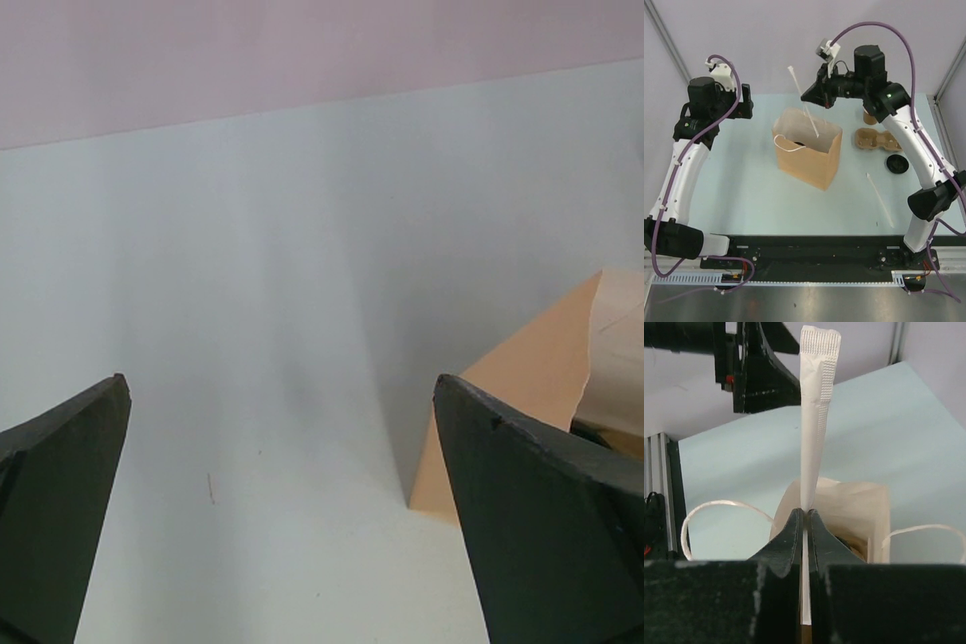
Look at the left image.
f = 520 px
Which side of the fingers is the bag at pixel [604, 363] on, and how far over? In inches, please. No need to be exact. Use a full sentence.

The lateral move that lines the hand up with the bag at pixel [604, 363] is 8 inches to the right.

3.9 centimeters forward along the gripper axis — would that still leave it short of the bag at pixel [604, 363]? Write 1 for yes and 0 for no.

1

